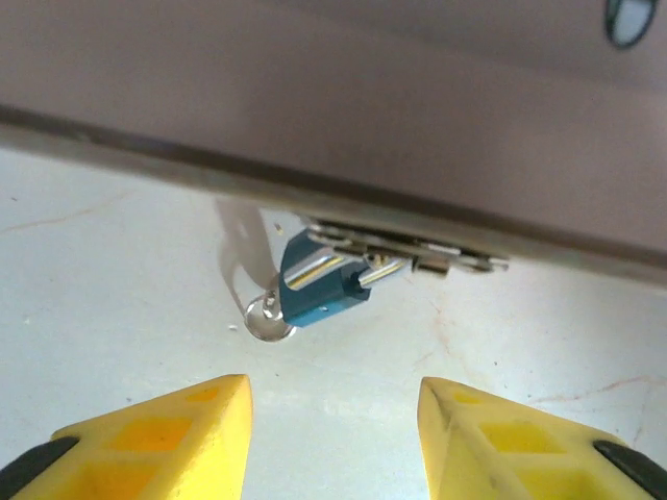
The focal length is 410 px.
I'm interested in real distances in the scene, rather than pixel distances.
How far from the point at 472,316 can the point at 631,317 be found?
0.166 ft

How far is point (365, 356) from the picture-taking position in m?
0.126

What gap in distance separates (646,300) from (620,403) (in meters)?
0.035

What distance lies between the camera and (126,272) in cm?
12.0

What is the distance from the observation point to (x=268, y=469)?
13.0cm

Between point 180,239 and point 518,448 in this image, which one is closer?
point 518,448

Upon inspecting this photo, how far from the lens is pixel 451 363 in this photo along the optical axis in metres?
0.127

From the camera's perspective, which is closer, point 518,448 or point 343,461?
point 518,448

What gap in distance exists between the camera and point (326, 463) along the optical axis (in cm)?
13.1

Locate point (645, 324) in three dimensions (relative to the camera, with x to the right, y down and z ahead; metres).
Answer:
(0.099, 0.023, 0.127)

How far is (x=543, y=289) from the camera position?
0.125 m

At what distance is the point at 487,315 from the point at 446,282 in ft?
0.054

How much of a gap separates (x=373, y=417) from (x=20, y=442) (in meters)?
0.111

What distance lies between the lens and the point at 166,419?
2.69 inches

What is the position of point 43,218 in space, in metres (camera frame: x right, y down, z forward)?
(-0.083, -0.009, 0.117)

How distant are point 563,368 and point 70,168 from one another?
16.0 cm

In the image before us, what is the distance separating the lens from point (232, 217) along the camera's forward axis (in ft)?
0.390

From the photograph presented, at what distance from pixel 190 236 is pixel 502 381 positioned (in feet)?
0.348

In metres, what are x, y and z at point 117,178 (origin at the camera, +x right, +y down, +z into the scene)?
(-0.061, -0.020, 0.116)

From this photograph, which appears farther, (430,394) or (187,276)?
(187,276)

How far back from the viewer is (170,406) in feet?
0.238
